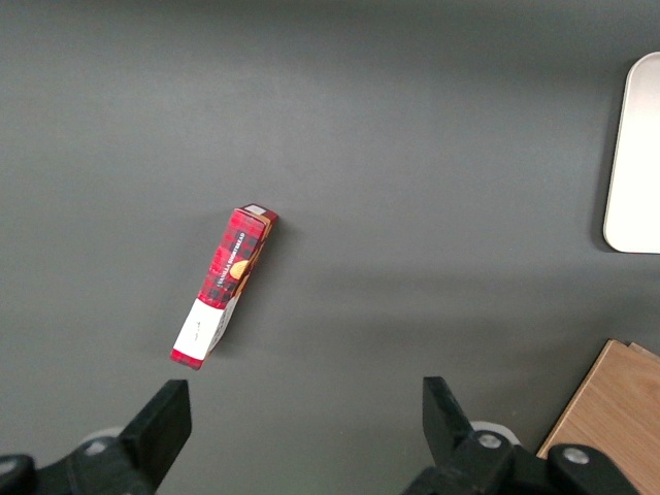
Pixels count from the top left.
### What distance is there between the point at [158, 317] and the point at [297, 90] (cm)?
37.3 cm

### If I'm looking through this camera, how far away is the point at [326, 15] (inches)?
20.1 in

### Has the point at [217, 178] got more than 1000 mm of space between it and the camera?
nope

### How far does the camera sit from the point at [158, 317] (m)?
0.577 m

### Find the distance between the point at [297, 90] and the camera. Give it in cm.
52.5 cm

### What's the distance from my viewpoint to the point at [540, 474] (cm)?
9.4 cm

